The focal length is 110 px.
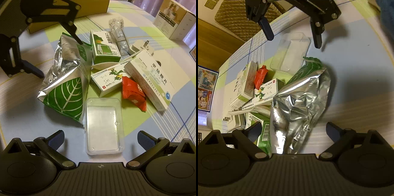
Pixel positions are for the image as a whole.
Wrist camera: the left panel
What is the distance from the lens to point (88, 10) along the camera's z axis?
331mm

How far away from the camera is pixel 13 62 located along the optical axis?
0.426 ft

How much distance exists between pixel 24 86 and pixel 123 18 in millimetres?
449

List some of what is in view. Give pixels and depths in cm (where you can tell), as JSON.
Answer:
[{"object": "clear plastic box", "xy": [104, 125]}, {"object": "crumpled clear wrapper", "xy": [117, 33]}, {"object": "white medicine box", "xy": [149, 78], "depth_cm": 19.3}, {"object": "green box", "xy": [104, 46], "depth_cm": 22.1}, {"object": "white carton", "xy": [175, 19]}, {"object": "cardboard box", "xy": [85, 7]}]

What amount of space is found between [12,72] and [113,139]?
0.653ft

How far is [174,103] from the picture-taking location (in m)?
0.224

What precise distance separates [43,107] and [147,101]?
0.195 m

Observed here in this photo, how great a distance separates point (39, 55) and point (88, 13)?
0.915ft

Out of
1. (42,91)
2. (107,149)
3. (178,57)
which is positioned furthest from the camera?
(178,57)

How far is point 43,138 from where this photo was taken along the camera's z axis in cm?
8.6

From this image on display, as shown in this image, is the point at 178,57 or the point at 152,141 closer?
the point at 152,141

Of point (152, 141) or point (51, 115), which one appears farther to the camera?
point (51, 115)

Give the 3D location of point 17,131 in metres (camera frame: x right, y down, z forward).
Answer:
(-0.133, 0.053, 0.144)

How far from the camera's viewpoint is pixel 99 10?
360 millimetres

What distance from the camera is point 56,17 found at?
113 mm

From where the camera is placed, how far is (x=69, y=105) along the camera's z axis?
5.87 inches

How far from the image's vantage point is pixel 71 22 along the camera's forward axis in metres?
0.129

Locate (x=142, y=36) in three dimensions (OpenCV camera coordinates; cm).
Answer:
(15.6, -22.2, 33.3)
